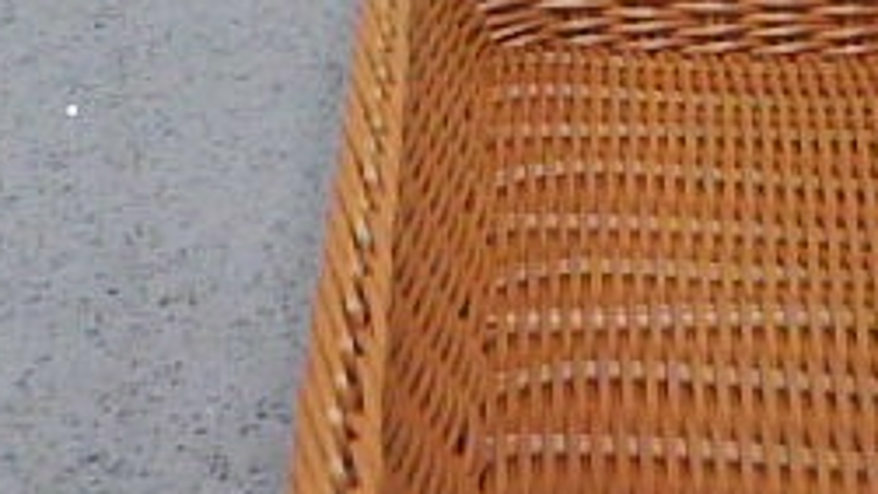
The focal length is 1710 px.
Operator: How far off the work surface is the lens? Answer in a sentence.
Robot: It's 26.1 centimetres up.
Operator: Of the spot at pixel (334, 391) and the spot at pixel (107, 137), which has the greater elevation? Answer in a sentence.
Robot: It's the spot at pixel (334, 391).
